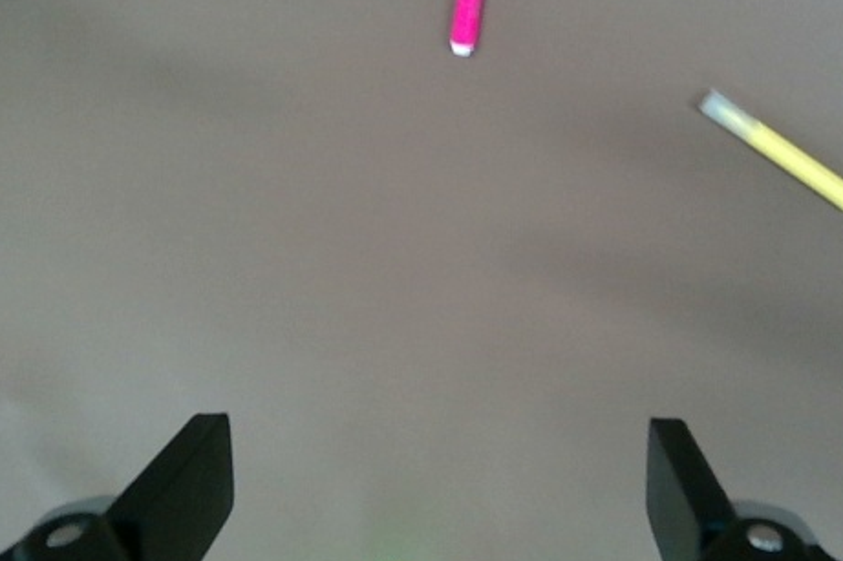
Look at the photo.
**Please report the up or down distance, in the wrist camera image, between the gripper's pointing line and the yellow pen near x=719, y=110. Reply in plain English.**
6.9 centimeters up.

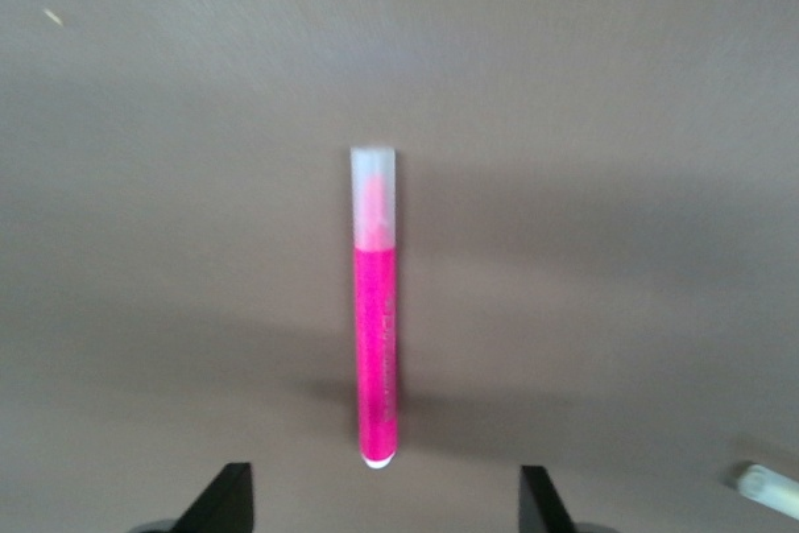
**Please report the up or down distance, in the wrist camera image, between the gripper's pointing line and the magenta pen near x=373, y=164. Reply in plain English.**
10.3 centimeters up.

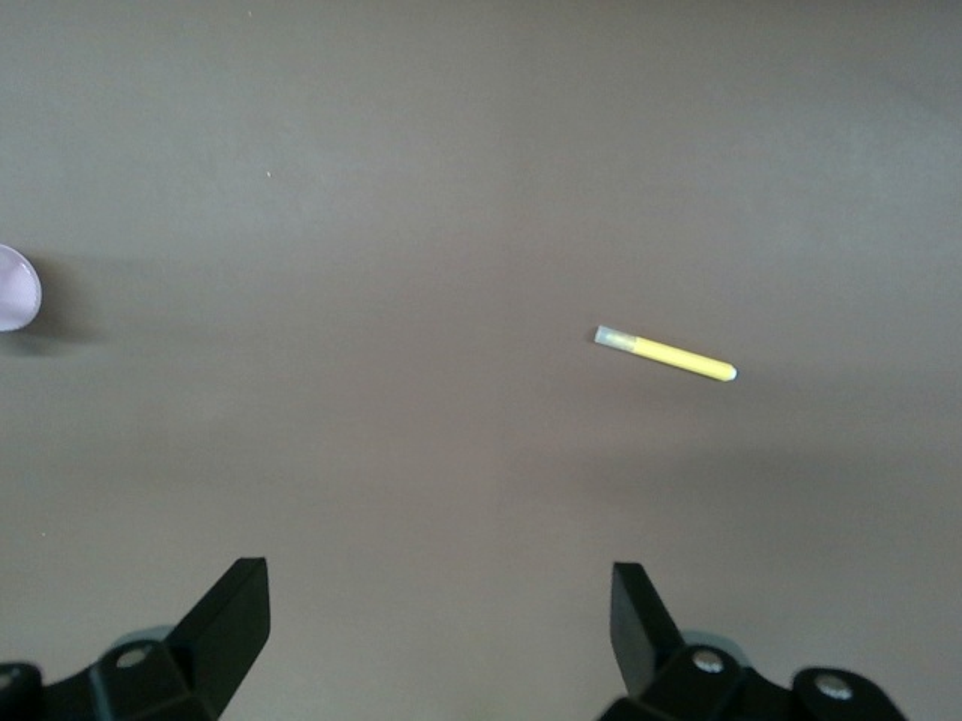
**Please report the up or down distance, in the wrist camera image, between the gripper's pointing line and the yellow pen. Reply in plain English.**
2.7 centimeters up.

